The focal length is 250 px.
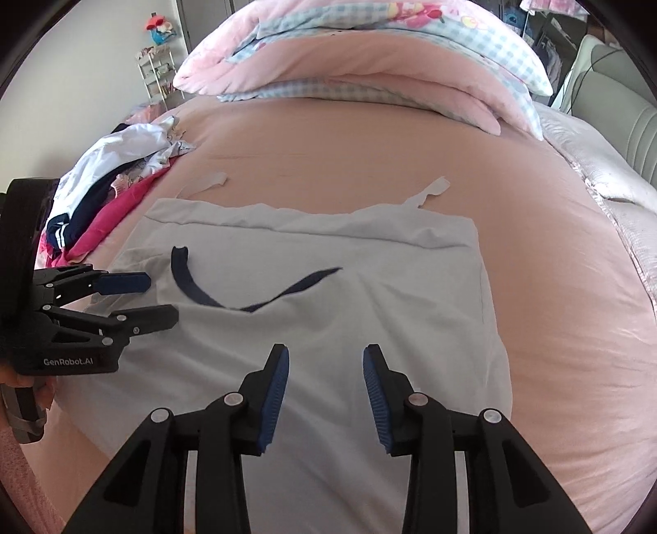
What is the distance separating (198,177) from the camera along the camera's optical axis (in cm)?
26.3

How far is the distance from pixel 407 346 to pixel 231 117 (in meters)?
0.602

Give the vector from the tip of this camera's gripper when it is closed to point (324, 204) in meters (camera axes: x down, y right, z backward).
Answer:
(-0.099, -0.005, -0.059)

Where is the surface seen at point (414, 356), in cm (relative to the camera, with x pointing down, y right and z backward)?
(3.4, 4.1, -11.4)

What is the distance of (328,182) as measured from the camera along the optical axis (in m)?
0.210

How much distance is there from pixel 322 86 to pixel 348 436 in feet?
2.180

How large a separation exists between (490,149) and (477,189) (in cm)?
14.8

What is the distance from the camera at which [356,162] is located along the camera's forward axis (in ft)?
0.756

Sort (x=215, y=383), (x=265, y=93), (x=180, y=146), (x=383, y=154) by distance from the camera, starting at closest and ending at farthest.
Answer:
(x=215, y=383) < (x=383, y=154) < (x=180, y=146) < (x=265, y=93)

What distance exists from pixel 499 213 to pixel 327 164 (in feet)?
0.553

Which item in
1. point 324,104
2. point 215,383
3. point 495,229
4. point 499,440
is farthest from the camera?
point 324,104

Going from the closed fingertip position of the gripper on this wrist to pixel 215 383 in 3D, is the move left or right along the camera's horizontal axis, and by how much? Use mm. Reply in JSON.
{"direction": "left", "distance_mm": 68}

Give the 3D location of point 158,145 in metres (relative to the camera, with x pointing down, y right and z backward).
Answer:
(-0.263, -0.319, -0.340)

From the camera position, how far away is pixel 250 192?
0.217m

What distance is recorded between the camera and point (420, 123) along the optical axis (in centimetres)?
31.8

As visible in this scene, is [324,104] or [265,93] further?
[265,93]

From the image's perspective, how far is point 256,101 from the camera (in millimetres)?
555

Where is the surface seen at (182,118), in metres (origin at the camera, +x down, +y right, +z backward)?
(-0.578, -0.503, -0.623)

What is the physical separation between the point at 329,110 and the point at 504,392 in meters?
0.486

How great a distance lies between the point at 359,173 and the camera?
0.216m

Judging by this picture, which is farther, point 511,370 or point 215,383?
point 215,383

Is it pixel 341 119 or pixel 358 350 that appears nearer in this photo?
pixel 358 350

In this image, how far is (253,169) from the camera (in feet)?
0.812

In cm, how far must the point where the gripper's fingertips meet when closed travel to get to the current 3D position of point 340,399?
2.5

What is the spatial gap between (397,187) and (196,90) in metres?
0.671

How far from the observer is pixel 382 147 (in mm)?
256

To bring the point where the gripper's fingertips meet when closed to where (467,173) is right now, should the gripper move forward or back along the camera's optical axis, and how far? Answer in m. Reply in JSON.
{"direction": "forward", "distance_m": 0.083}
